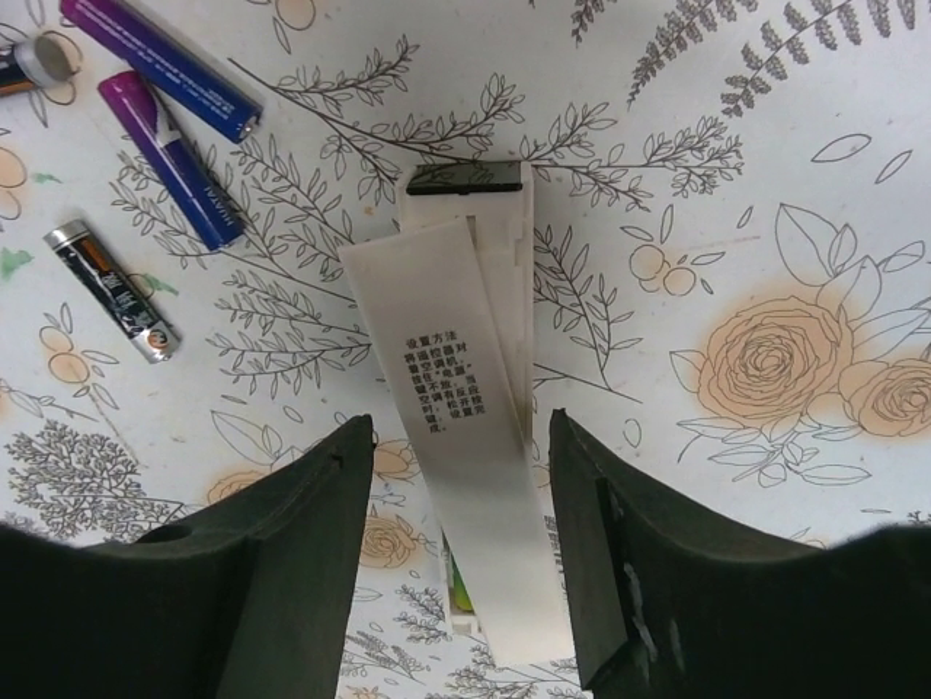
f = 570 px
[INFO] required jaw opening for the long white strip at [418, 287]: 2.7 centimetres
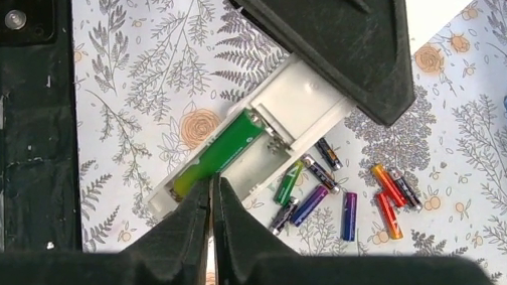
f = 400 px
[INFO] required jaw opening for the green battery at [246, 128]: 1.0 centimetres
